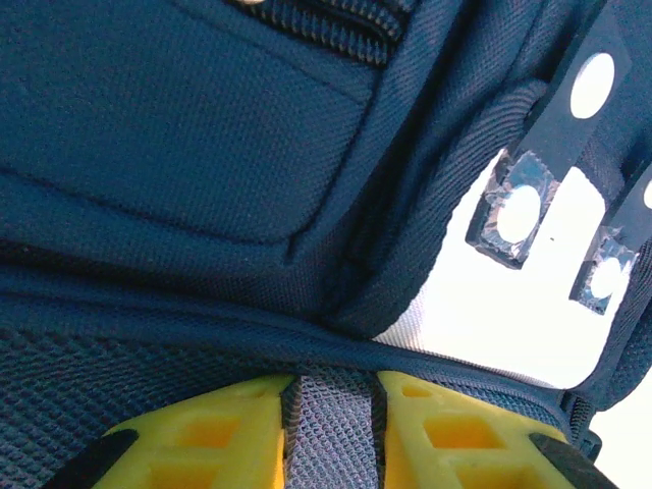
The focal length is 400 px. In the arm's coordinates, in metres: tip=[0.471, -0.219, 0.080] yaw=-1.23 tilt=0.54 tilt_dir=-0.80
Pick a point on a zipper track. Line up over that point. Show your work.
Zipper track: pixel (363, 30)
Spot straight below the gripper: (331, 389)
Offset right in the picture ≈ 0.004 m
Offset up in the picture ≈ 0.076 m
Picture right, in the arm's axes = (cos(yaw), sin(yaw)) = (cos(-1.23), sin(-1.23)) = (0.334, -0.942)
Picture up, in the arm's axes = (-sin(yaw), cos(yaw)) = (0.942, 0.334)
Move = offset right × picture right + offset up × picture up = 0.004 × (0.334, -0.942) + 0.076 × (0.942, 0.334) = (0.073, 0.022) m
Goal = tip + move = (0.471, -0.219) + (0.073, 0.022) = (0.544, -0.197) m
Distance to move = √(0.073² + 0.022²) = 0.076 m
Lined up to begin with (within 0.02 m)? 0.076 ≥ 0.02, so no
